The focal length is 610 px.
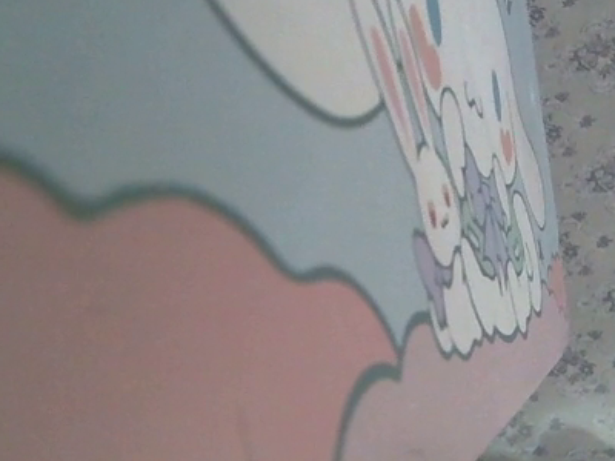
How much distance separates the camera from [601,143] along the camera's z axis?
0.580 m

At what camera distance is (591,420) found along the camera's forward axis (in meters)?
0.579

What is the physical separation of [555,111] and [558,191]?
0.254 ft

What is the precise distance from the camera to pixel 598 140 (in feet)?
1.904

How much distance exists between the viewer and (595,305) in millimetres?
579

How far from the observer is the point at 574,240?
0.587 meters

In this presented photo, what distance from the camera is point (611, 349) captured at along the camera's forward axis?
1.883 feet

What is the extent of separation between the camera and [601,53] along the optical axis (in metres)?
0.581

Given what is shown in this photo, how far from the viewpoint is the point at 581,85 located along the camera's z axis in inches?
23.09

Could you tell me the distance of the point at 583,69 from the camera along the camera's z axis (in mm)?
586

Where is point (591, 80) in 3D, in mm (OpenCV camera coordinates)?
(269, -142, 584)

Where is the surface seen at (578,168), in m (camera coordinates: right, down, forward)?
(0.261, -0.059, 0.586)

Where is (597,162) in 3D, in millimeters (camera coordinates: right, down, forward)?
(276, -65, 581)
